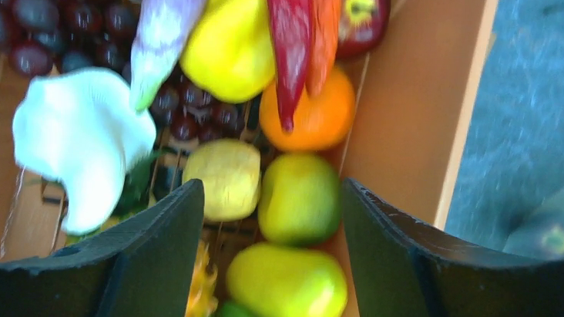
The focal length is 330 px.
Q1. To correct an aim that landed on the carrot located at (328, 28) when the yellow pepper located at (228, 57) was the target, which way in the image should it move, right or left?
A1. Left.

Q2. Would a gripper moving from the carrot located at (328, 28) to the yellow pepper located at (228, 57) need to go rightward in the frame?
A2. No.

